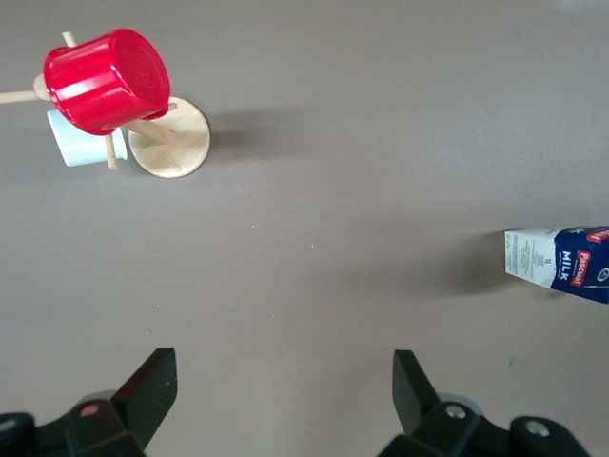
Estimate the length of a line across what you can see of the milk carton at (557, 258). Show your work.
Physical span ≈ 8.3 cm
Edges: (557, 228), (557, 289)
Span in pixels = 289 - 228 = 61 px
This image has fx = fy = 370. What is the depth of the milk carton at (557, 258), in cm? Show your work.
Distance from the camera = focal length * physical span / span in pixels = 370 * 8.3 / 61 = 50.3 cm
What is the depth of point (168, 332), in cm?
61.7
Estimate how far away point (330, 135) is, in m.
0.584
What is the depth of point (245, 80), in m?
0.570
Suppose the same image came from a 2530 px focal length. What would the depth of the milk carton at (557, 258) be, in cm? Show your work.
Distance from the camera = focal length * physical span / span in pixels = 2530 * 8.3 / 61 = 344.2 cm
